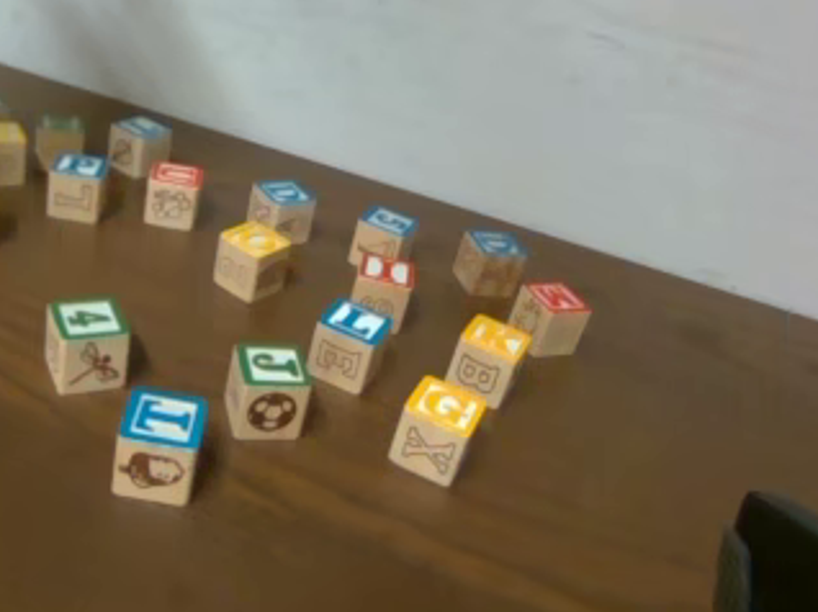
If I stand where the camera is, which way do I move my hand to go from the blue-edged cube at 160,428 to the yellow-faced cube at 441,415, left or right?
right
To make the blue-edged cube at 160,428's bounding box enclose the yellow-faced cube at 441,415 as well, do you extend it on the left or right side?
right
